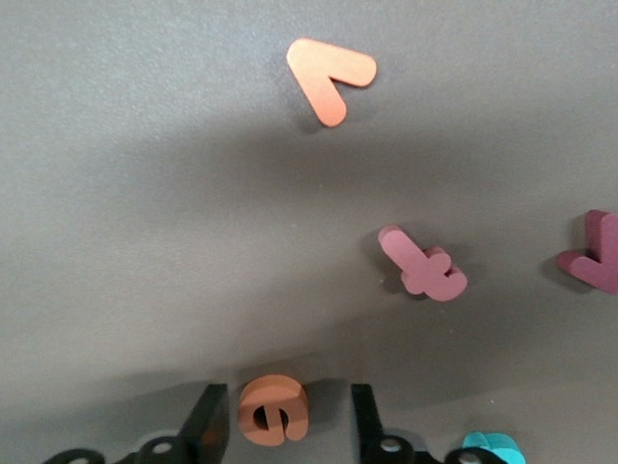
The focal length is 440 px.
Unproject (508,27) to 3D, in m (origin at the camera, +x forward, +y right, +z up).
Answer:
(0.131, 0.060, 0.061)

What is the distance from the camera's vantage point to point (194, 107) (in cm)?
13.4

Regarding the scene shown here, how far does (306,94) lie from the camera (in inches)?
5.01

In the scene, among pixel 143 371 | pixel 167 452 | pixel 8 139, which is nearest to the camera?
pixel 167 452

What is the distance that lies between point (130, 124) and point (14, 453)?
0.13 m

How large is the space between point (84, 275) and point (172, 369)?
4.4 cm

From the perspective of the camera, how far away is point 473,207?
0.477ft

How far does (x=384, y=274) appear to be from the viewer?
150 mm

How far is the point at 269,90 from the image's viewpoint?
133 mm

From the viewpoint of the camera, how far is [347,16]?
0.13 metres

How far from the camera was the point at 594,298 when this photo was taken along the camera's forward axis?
0.512 ft

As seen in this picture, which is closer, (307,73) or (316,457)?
(307,73)

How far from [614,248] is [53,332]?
7.54 inches

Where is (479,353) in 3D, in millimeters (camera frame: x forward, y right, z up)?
(160, 63, -45)

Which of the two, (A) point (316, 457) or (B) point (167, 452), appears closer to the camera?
(B) point (167, 452)

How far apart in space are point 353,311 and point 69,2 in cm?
12.7

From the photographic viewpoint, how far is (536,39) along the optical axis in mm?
132
